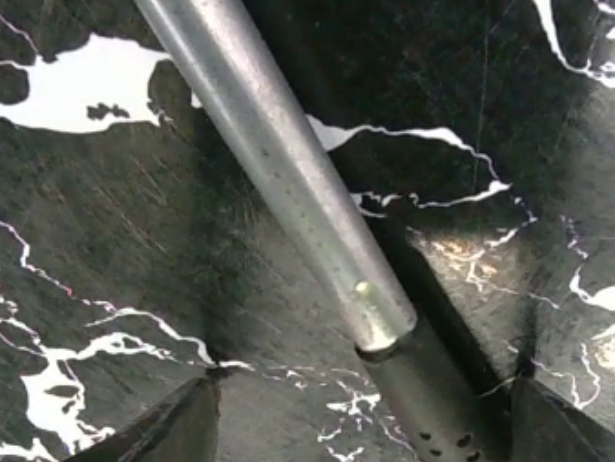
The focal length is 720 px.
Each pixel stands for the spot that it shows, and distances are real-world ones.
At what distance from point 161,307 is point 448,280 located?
0.056 m

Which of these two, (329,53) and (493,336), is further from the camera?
(493,336)

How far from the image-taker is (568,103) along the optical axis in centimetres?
10.8

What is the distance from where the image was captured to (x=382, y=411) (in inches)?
6.02

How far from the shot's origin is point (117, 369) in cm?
15.6

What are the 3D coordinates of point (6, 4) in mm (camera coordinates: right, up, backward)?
(-44, 33, -112)

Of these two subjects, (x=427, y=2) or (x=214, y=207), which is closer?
(x=427, y=2)

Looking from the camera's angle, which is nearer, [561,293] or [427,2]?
[427,2]

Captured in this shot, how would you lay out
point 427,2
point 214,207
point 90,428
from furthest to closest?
1. point 90,428
2. point 214,207
3. point 427,2

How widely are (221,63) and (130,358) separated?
75 mm

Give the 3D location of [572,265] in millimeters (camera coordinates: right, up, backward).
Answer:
(47, -6, -124)

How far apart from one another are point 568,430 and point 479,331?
34mm

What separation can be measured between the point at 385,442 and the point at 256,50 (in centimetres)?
9.4

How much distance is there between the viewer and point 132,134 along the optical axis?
122 millimetres

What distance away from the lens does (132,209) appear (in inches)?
5.14

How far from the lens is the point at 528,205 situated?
119 mm

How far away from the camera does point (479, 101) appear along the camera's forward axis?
0.360 ft

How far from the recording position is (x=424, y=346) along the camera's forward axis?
0.430 feet

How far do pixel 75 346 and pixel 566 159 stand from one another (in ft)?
0.344

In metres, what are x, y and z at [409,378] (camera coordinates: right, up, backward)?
(0.019, -0.028, -0.132)

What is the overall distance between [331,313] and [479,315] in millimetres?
28

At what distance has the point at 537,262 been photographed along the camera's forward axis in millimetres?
125

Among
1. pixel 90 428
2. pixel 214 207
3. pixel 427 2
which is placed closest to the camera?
pixel 427 2
